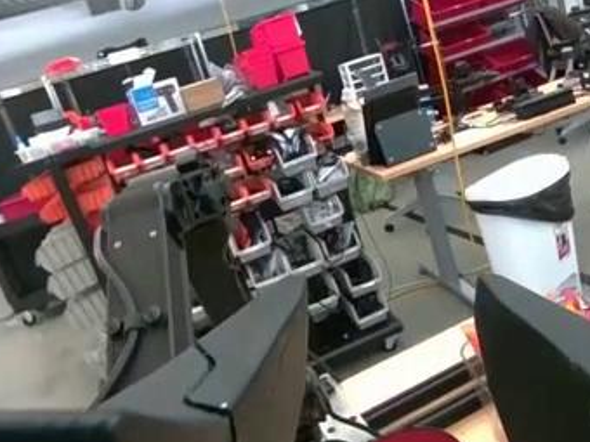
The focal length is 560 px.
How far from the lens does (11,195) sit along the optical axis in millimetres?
4349

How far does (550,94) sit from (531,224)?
0.633 metres

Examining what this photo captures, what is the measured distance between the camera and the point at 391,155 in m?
2.243

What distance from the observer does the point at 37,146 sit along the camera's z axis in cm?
239.3

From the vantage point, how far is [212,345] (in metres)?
0.076

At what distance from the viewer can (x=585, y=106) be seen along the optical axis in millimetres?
2256

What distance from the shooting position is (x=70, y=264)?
2.508 m

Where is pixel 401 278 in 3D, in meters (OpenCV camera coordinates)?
(0.572, 0.303, 2.969)

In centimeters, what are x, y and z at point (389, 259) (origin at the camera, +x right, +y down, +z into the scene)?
(55.9, 22.2, 327.3)

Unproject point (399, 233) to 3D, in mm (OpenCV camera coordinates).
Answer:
(687, 78, 3619)

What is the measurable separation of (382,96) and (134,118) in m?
0.958

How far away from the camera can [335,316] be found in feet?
7.742

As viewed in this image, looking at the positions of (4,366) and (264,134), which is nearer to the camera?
(264,134)

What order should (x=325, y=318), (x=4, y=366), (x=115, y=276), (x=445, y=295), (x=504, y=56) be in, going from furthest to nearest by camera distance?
(x=504, y=56) > (x=4, y=366) > (x=445, y=295) > (x=325, y=318) > (x=115, y=276)

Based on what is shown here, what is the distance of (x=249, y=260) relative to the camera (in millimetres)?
2211

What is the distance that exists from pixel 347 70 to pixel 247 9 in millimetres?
1053

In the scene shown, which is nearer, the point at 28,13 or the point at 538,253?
the point at 538,253

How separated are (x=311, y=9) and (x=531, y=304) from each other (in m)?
5.064

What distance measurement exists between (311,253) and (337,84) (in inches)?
119.09

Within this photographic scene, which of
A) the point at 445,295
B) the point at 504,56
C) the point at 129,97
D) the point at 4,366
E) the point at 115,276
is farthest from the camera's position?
the point at 504,56

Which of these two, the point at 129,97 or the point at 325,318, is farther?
the point at 325,318

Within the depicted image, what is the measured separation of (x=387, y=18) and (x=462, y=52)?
0.779 meters

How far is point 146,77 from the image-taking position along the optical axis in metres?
2.104
